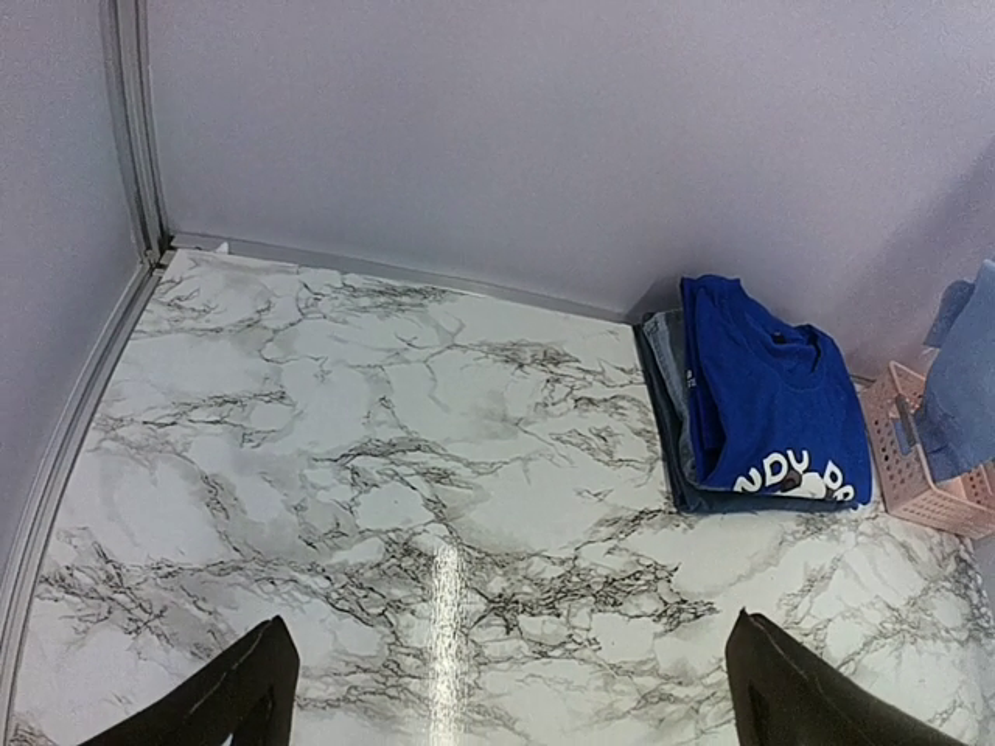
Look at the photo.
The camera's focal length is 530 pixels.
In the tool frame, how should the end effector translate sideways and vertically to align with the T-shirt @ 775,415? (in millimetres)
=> 248 mm to the right, then 126 mm down
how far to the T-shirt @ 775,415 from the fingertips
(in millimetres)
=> ~433 mm
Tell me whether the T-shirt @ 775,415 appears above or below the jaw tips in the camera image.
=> above
